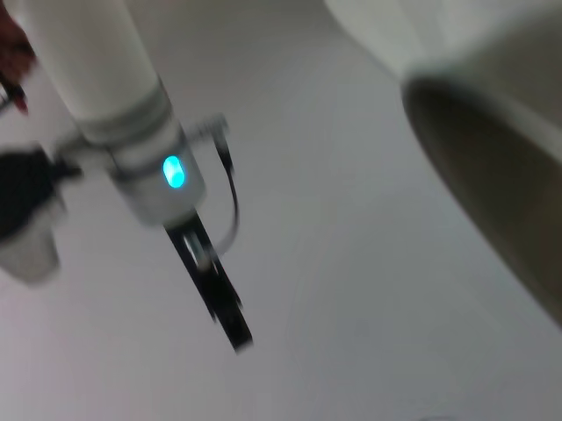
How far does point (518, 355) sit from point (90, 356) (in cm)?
36.5

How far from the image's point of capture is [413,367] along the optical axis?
455 mm

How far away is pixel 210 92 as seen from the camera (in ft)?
1.64

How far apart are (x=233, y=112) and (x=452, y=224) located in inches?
8.73

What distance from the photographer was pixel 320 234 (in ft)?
1.56

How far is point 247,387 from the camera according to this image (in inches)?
18.04

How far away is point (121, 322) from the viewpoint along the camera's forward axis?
47.2 cm

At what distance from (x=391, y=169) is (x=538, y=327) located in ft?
0.60

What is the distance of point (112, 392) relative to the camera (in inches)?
18.23

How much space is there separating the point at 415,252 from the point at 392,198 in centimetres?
5.1

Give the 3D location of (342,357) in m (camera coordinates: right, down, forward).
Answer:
(0.058, 0.124, 0.459)

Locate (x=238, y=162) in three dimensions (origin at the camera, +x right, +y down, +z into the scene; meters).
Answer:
(-0.034, -0.046, 0.489)

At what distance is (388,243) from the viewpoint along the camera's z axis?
1.547ft

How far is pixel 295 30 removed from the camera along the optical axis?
504 millimetres

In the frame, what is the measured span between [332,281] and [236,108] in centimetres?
18.2

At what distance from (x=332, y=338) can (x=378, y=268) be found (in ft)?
0.24

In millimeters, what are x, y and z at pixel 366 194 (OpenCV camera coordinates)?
(82, -17, 479)

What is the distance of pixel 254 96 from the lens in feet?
1.63
